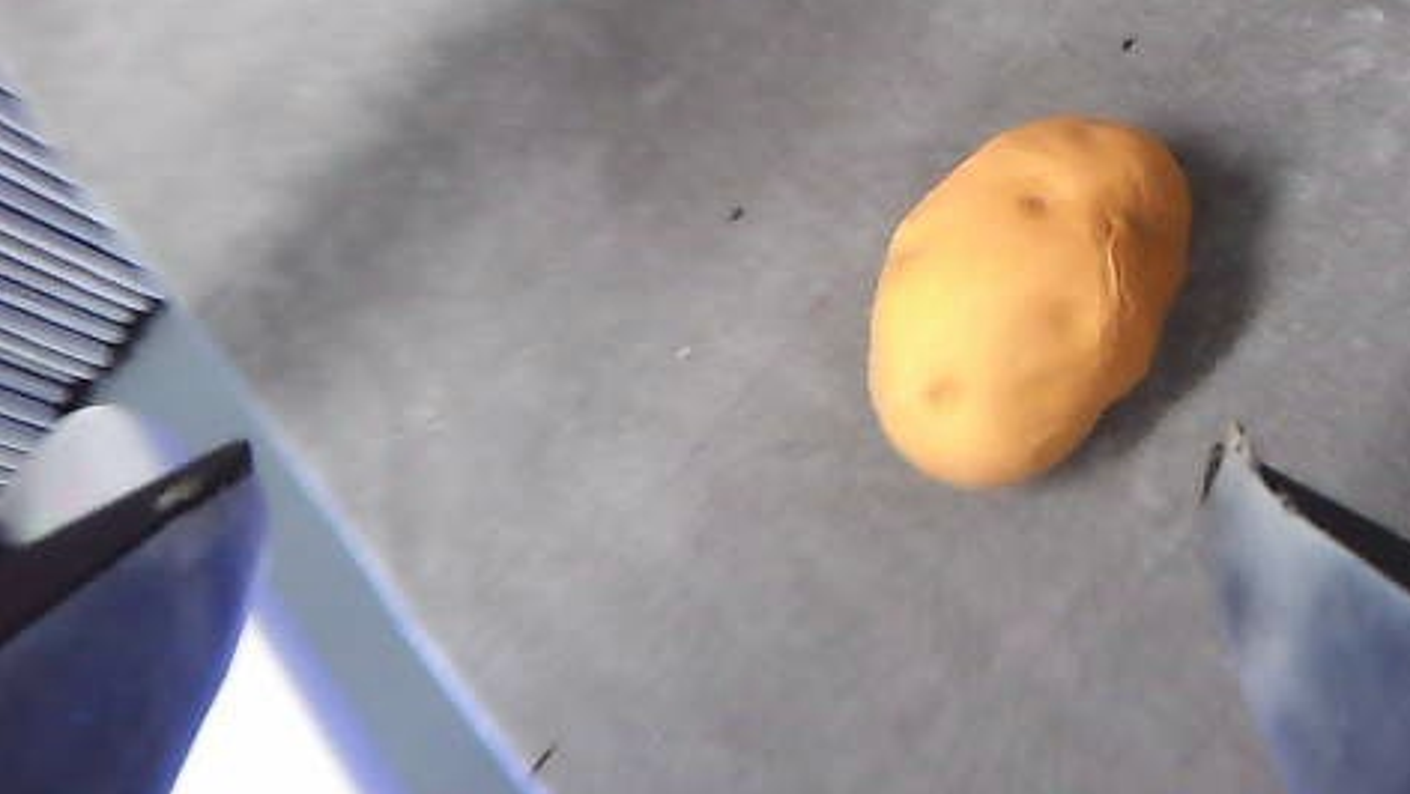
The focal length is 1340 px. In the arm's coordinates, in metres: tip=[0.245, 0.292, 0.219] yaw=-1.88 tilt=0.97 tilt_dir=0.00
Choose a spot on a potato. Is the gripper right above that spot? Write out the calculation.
Potato: at (1029, 282)
Going straight down, the gripper lands at: (1110, 776)
Gap right in the image ≈ 0.006 m (as if seen from straight overhead; perspective puts the point's pixel left of the landing spot)
Gap up in the image ≈ 0.093 m
Image right, in the arm's axes = (cos(yaw), sin(yaw)) = (cos(-1.88), sin(-1.88)) = (-0.304, -0.953)
Image up, in the arm's axes = (-sin(yaw), cos(yaw)) = (0.953, -0.304)
Move = gap right * image right + gap up * image up = 0.006 * (-0.304, -0.953) + 0.093 * (0.953, -0.304) = (0.087, -0.034) m
New position = tip + move = (0.245, 0.292) + (0.087, -0.034) = (0.332, 0.258) m
Distance to move = sqrt(0.087^2 + (-0.034)^2) = 0.093 m
Lined up (within 0.02 m)? 0.093 >= 0.02, so no
